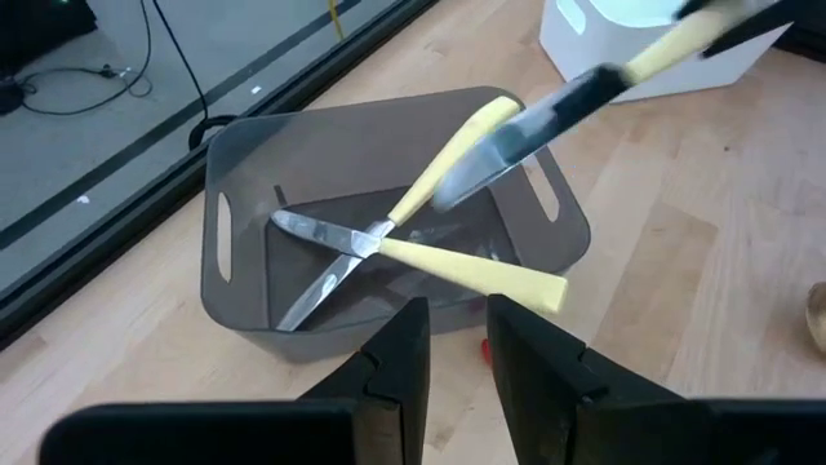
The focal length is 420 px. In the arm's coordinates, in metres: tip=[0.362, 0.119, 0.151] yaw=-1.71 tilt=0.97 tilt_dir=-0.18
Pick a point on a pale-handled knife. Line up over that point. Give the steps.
Pale-handled knife: pixel (534, 288)
Spot straight below the gripper: (420, 431)
Gap right in the picture ≈ 0.051 m
Gap up in the picture ≈ 0.049 m
Picture right, in the arm's axes = (cos(yaw), sin(yaw)) = (cos(-1.71), sin(-1.71)) = (-0.139, -0.990)
Picture up, in the arm's axes = (-sin(yaw), cos(yaw)) = (0.990, -0.139)
Move = gap right × picture right + gap up × picture up = 0.051 × (-0.139, -0.990) + 0.049 × (0.990, -0.139) = (0.041, -0.057) m
New position = tip + move = (0.362, 0.119) + (0.041, -0.057) = (0.403, 0.062) m
Distance to move = √(0.041² + (-0.057)²) = 0.070 m
Lined up before the move (within 0.02 m)? 0.070 ≥ 0.02, so no
